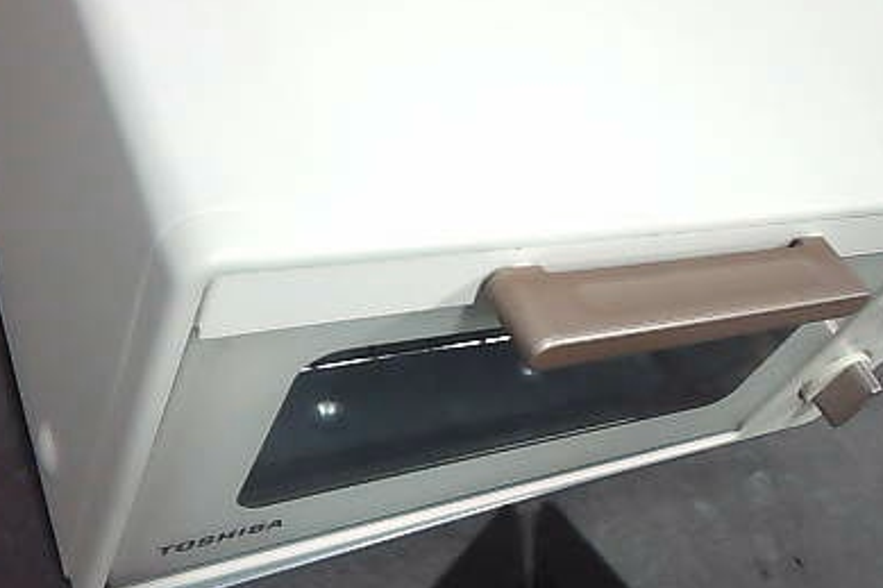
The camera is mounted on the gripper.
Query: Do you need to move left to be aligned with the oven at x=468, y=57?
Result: Yep
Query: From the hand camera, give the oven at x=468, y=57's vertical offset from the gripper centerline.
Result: Looking through the wrist camera, the vertical separation between the gripper's forward line and the oven at x=468, y=57 is 1.1 in up.
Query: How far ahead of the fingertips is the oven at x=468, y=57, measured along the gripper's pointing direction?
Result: Ignoring sideways offset, the oven at x=468, y=57 is ahead of the fingertips along the tool axis by 7.7 in.
